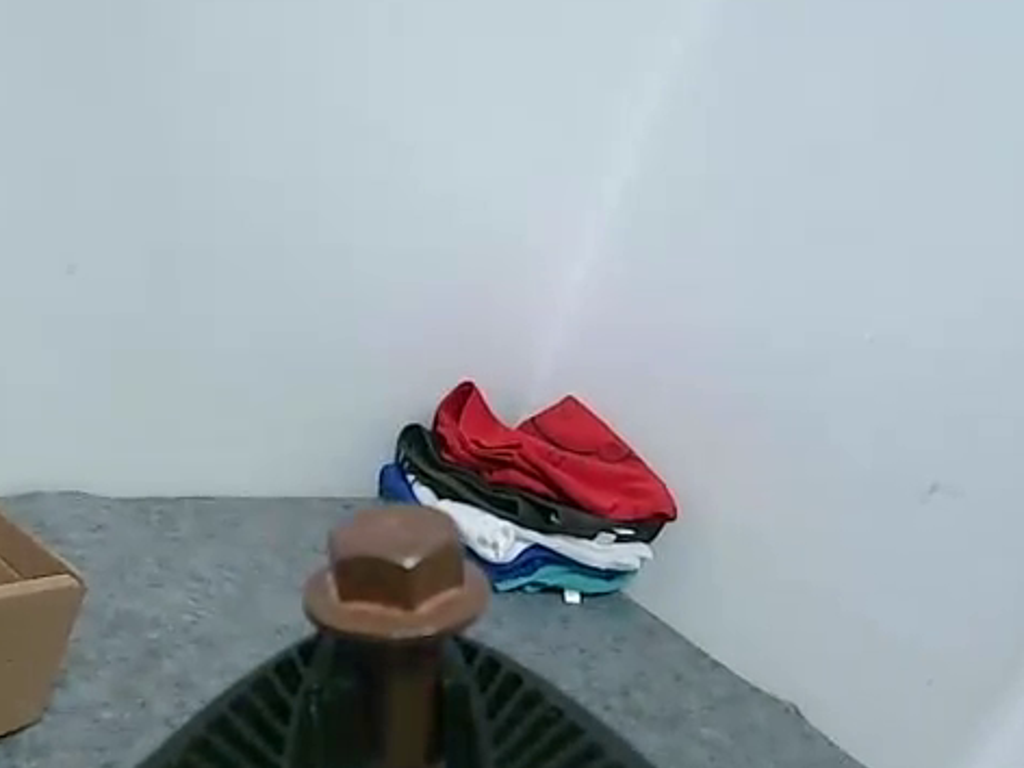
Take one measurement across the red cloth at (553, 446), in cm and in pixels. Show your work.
True span ≈ 18.1 cm
Endpoints: (436, 411), (659, 478)
Apparent span = √((659 - 436)² + (478 - 411)²) = 233 px
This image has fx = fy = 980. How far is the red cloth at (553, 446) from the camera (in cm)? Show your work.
Distance from the camera = focal length · true span / apparent span = 980 · 18.1 / 233 = 76.1 cm
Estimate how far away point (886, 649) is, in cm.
66.4
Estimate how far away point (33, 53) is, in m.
0.449
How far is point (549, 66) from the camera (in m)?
0.675
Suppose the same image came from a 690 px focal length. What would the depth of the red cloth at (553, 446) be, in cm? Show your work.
Distance from the camera = focal length · true span / apparent span = 690 · 18.1 / 233 = 53.6 cm
